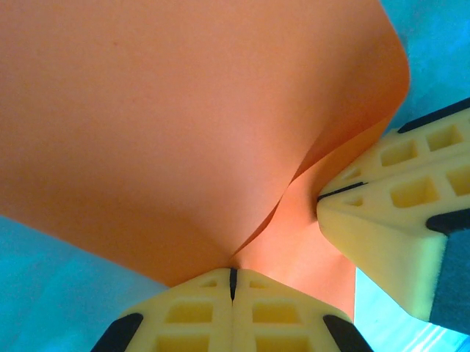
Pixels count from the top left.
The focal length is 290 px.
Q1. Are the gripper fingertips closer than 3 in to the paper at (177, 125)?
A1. yep

